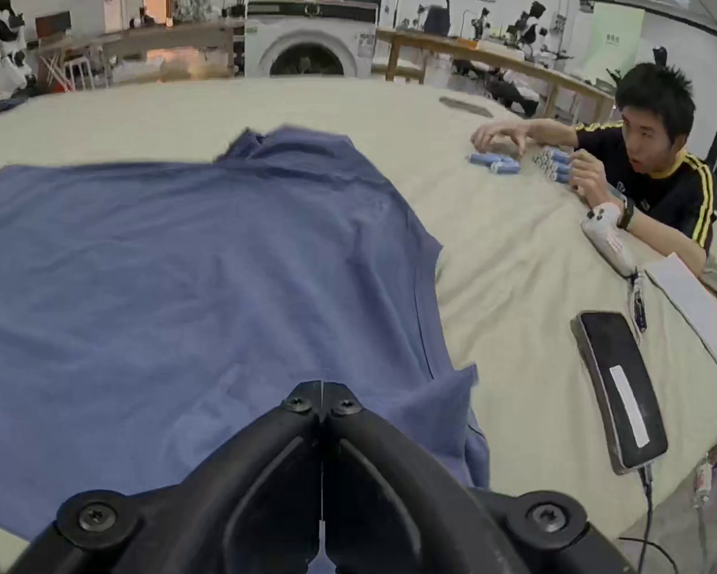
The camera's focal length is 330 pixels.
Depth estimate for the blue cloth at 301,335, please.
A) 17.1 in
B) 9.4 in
B) 9.4 in
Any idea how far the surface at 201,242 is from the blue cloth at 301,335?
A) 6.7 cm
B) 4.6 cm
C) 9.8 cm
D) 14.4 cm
D) 14.4 cm
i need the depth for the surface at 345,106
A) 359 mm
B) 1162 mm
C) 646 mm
C) 646 mm
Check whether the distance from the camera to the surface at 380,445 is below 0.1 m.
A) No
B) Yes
B) Yes
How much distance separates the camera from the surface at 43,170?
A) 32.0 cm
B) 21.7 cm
A) 32.0 cm
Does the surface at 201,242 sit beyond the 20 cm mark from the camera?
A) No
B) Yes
B) Yes
